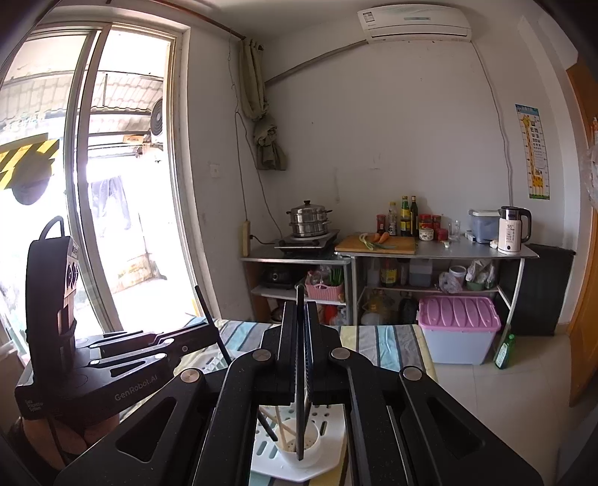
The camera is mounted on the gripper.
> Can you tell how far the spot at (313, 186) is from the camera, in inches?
64.1 inches.
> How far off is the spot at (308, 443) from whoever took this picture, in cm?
23.9 centimeters.
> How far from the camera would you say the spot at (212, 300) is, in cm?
133.3 centimeters.
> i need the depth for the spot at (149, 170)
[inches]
94.6 inches.
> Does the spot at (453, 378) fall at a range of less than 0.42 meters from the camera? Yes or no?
No.
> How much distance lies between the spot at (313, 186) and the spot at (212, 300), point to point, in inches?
41.1 inches.
